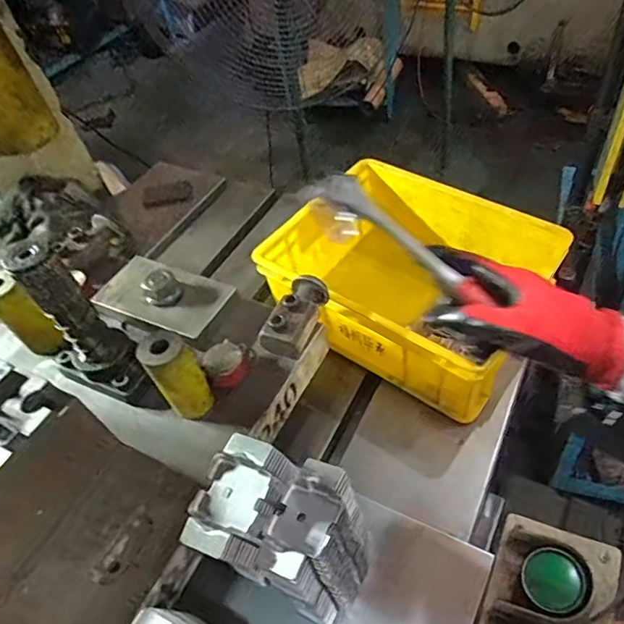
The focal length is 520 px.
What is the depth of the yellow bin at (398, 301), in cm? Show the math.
Edge pixels: (251, 252), (495, 382)
Real size ≈ 37.6 cm
Size in the image = √((495 - 251)² + (382 - 252)²) = 276 px
Depth = focal length × real size / size in the image = 520 × 37.6 / 276 = 70.8 cm
